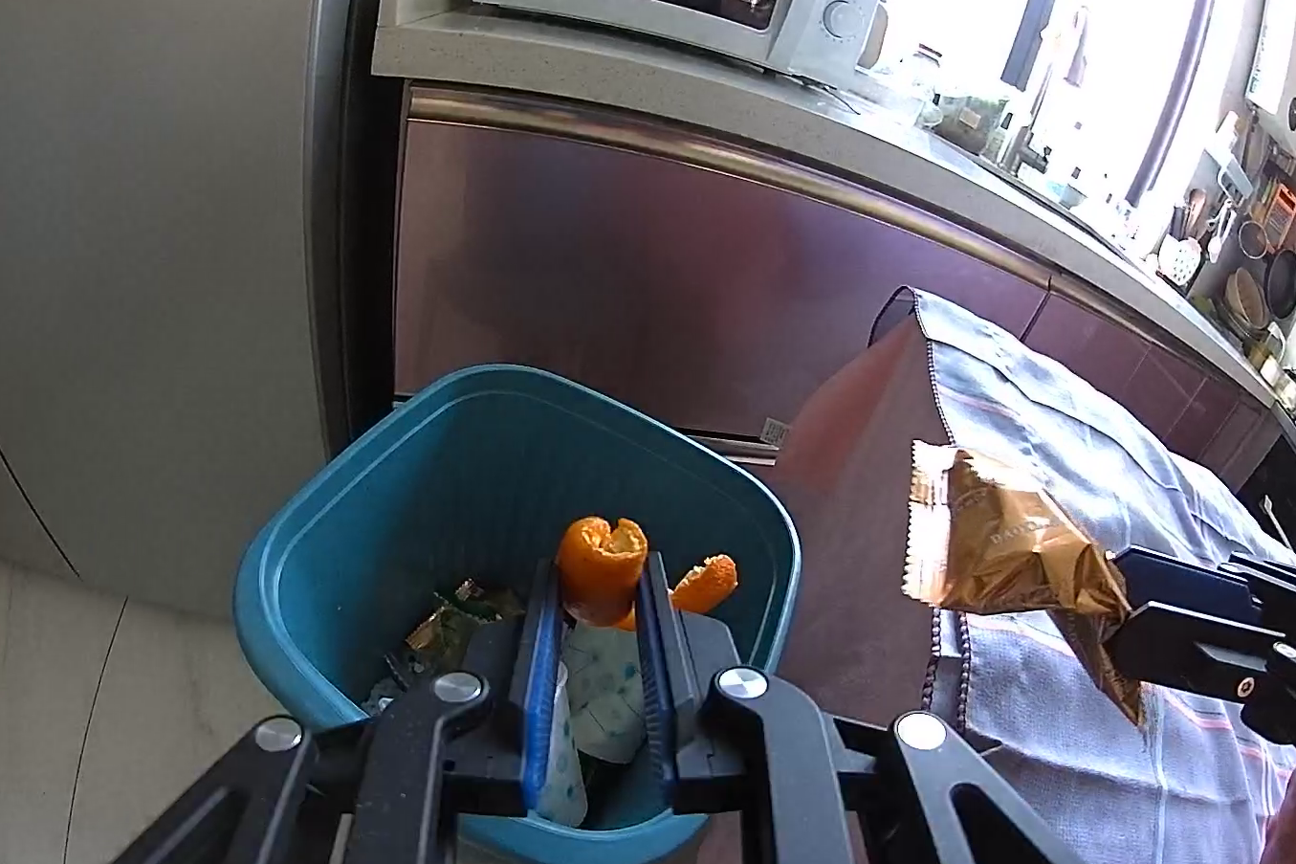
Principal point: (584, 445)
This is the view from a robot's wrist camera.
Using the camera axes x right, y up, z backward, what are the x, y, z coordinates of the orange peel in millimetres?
(1, -27, -109)
